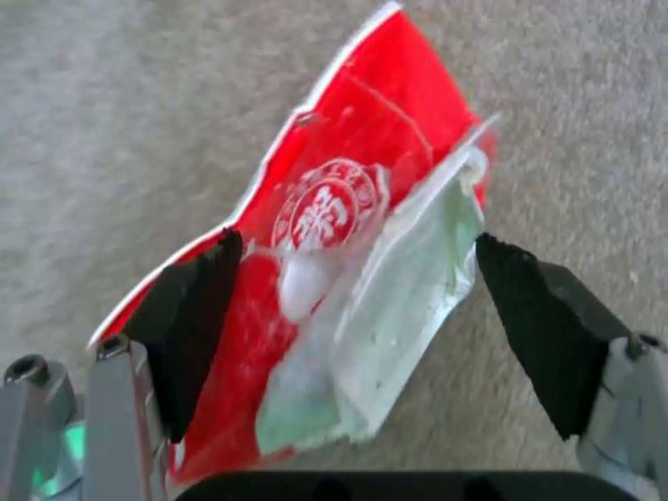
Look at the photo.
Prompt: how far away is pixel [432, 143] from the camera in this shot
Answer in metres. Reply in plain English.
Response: From where the picture was taken, pixel [432, 143] is about 0.143 m away.

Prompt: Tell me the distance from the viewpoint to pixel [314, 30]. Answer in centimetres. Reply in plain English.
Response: Pixel [314, 30] lies at roughly 17.4 cm from the camera.

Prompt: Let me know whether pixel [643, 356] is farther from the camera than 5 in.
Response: No

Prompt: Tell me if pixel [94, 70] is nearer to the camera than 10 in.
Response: Yes

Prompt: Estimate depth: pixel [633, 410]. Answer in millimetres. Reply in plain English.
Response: The camera is separated from pixel [633, 410] by 72 mm.

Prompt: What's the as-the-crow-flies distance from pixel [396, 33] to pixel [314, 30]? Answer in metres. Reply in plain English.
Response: The distance of pixel [396, 33] from pixel [314, 30] is about 0.042 m.

